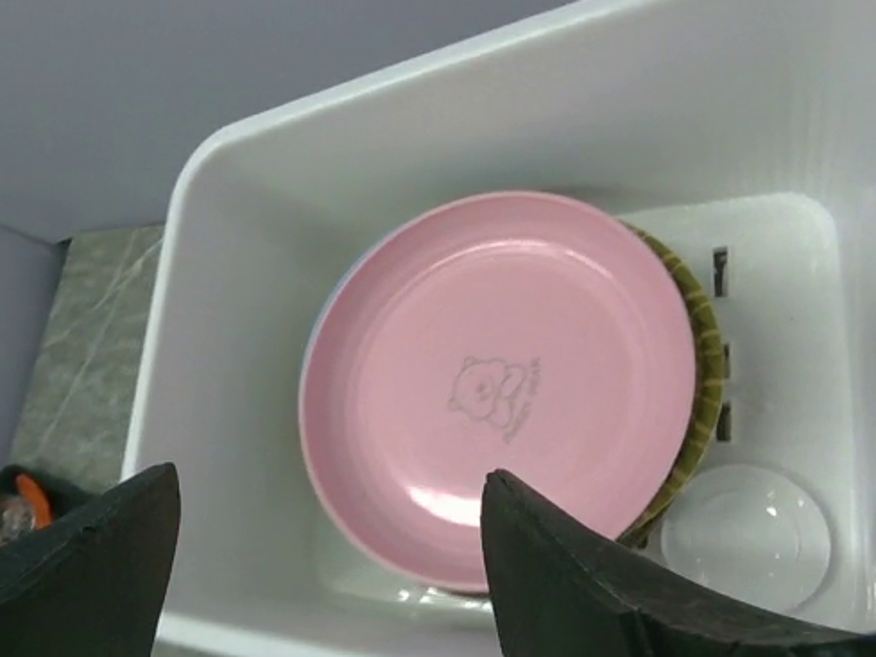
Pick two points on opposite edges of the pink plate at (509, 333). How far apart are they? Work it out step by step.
Real span ≈ 19.8 cm
Edge pixels: (306, 461), (685, 309)
Apparent span = √((685 - 306)² + (461 - 309)²) = 408 px
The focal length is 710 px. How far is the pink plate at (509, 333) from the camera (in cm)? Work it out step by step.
Distance = focal length × real span / apparent span = 710 × 19.8 / 408 = 34.5 cm
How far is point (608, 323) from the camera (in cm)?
32.8
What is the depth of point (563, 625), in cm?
9.0
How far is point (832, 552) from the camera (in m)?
0.31
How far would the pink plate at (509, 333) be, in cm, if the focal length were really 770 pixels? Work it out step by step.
Distance = focal length × real span / apparent span = 770 × 19.8 / 408 = 37.4 cm
